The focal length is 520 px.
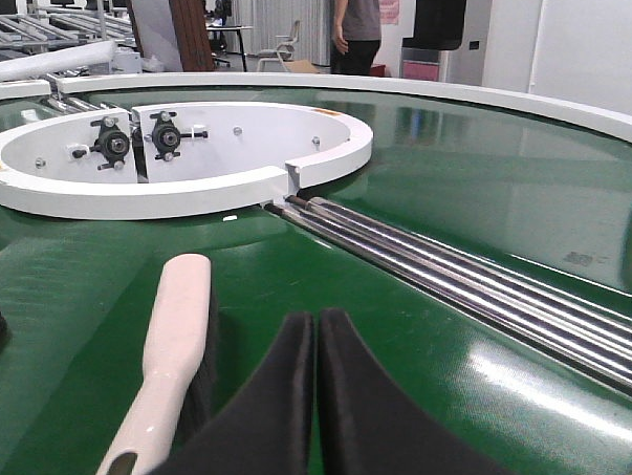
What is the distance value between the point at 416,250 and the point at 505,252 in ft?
0.314

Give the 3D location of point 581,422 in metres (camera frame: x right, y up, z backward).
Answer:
(0.168, -0.117, -0.337)

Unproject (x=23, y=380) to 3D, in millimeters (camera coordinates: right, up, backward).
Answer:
(-207, -101, -372)

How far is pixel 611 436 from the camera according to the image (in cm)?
32.6

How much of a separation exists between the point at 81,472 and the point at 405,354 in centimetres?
22.8

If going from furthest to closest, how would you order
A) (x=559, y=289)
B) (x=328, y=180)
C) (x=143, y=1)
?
(x=143, y=1)
(x=328, y=180)
(x=559, y=289)

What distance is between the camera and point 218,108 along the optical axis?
113.6cm

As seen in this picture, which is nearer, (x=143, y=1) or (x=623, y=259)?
(x=623, y=259)

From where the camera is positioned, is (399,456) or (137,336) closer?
(399,456)

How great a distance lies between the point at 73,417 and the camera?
34.0cm

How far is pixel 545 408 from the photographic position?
349 millimetres

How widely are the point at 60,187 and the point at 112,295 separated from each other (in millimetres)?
224

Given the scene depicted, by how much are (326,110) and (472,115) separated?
0.386 m

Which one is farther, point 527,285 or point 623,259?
point 623,259

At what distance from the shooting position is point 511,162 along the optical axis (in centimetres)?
88.1

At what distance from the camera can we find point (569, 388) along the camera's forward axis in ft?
1.205

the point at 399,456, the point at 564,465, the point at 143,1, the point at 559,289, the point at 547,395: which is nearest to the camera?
the point at 399,456

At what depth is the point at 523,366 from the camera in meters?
0.388

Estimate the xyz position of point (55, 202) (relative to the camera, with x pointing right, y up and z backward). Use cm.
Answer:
(-30.9, 4.1, -61.6)

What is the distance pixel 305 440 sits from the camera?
0.093 m

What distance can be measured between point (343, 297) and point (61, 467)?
10.00 inches

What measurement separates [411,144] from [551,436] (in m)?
0.728

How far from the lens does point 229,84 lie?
1652 mm
